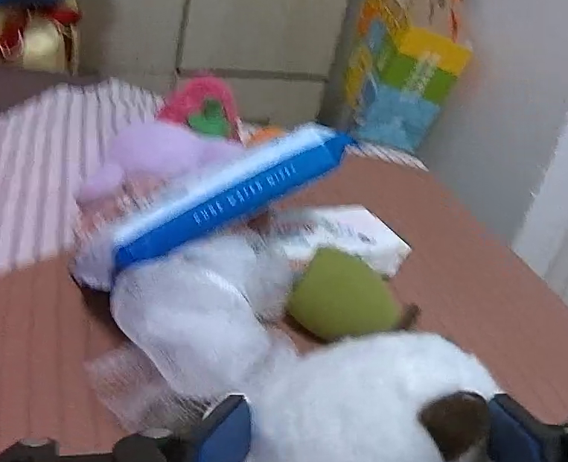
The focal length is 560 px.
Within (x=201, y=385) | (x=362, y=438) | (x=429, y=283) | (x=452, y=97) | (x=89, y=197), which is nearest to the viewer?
(x=362, y=438)

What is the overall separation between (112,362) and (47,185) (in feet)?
0.584

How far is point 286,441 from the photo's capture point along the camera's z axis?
141 mm

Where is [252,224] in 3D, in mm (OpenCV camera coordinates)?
(-14, -3, 249)

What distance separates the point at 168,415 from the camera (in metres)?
0.180

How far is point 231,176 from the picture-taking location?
8.67 inches

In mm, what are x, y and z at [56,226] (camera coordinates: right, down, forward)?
(-126, -4, 289)

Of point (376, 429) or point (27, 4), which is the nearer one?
point (376, 429)

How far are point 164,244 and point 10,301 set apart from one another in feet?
0.304

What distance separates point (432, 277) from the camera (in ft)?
1.060

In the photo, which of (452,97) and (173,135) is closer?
(173,135)

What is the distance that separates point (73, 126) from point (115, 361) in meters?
0.252

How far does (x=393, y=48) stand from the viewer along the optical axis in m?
0.781

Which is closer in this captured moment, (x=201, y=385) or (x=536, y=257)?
(x=201, y=385)

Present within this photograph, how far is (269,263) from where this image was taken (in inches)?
9.06

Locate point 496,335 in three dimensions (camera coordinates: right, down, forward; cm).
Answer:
(11.5, 5.6, 28.4)

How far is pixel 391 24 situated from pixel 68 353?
737 mm

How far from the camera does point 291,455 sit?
5.47 inches

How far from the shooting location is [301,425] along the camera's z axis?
0.460ft

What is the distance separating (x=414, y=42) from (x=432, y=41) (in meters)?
0.027

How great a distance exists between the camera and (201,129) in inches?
14.12

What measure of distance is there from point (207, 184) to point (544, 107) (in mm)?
598

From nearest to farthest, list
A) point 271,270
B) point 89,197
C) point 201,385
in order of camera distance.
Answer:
1. point 201,385
2. point 271,270
3. point 89,197
